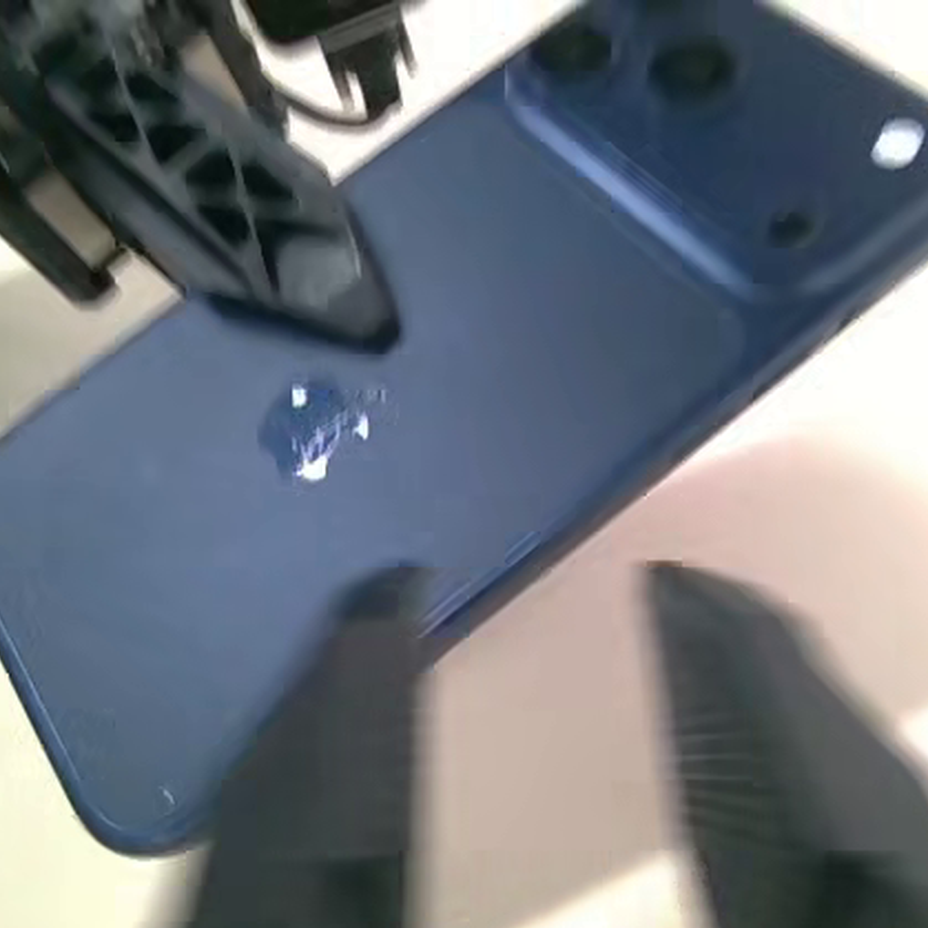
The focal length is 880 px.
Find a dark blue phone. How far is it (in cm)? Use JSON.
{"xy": [650, 211], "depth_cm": 12.7}
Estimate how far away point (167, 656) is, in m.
0.12
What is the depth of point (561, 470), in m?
0.11
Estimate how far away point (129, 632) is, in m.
0.12
